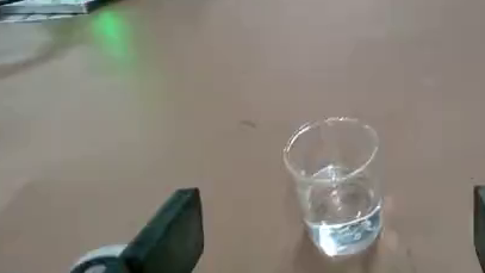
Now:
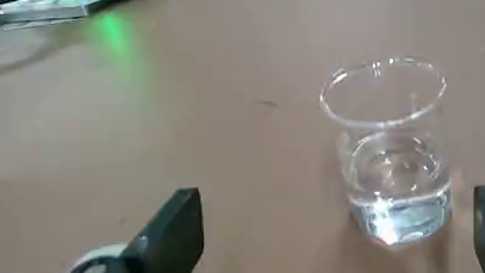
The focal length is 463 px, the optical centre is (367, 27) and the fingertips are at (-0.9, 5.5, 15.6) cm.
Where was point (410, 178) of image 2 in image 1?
[354, 205]
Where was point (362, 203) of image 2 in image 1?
[312, 225]
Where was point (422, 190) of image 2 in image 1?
[359, 215]
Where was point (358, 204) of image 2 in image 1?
[309, 225]
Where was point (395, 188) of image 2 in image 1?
[340, 213]
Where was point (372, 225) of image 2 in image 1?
[318, 242]
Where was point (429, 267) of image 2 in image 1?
out of view
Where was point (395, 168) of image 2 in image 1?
[342, 197]
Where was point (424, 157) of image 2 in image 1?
[365, 190]
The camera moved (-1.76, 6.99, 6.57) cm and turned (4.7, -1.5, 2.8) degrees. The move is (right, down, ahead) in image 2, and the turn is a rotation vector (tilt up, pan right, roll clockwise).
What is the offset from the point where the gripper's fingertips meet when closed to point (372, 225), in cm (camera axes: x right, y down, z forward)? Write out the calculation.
In image 1: (318, 242)
Lens distortion: small
Corrected for the turn = (318, 242) rotated by (-4.7, 1.5, -2.8) degrees = (340, 292)
Disparity in y = 292 - 225 = 67 px
Pixels from centre = 292 - 27 = 265 px
Depth = (focal length · move down - pixels from centre · move ahead) / disparity = (463 · 6.99 - 265 · 6.57) / 67 = (3236.37 - 1741.05) / 67 = 1495.32 / 67 = 22.3 cm
Right of the camera = (x - centre x) · depth / focal length = (372 - 367) · 22.3 / 463 = 0.2 cm
Down from the camera = (y - centre y) · depth / focal length = (225 - 27) · 22.3 / 463 = 9.5 cm
Offset = (right, down, depth) - fingertips = (0.2, 9.5, 22.3) - (-0.9, 5.5, 15.6) = (1.1, 4.0, 6.7) cm
Between the fingers? no
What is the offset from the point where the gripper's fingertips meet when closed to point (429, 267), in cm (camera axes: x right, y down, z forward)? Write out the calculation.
In image 1: out of view, so can't triangulate
Estimated depth ≈ 20.6 cm
Right of the camera = (x - centre x) · depth / focal length = (429 - 367) · 20.6 / 463 = 2.8 cm
Down from the camera = (y - centre y) · depth / focal length = (267 - 27) · 20.6 / 463 = 10.7 cm
Offset = (right, down, depth) - fingertips = (2.8, 10.7, 20.6) - (-0.9, 5.5, 15.6) = (3.7, 5.2, 5.0) cm
Between the fingers? no
